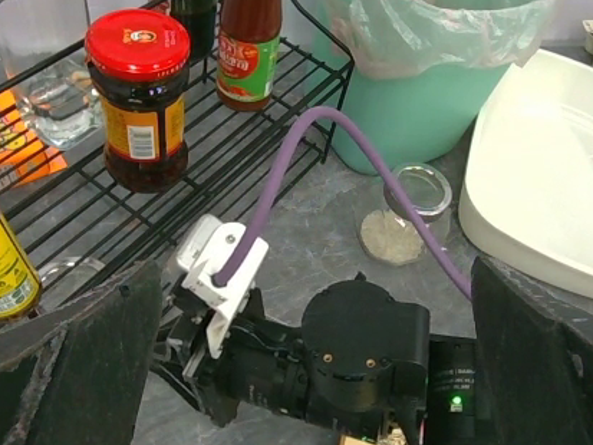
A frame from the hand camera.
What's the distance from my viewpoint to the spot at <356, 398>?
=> roughly 298 mm
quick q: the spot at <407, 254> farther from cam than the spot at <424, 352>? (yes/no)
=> yes
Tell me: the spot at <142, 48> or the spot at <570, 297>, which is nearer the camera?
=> the spot at <142, 48>
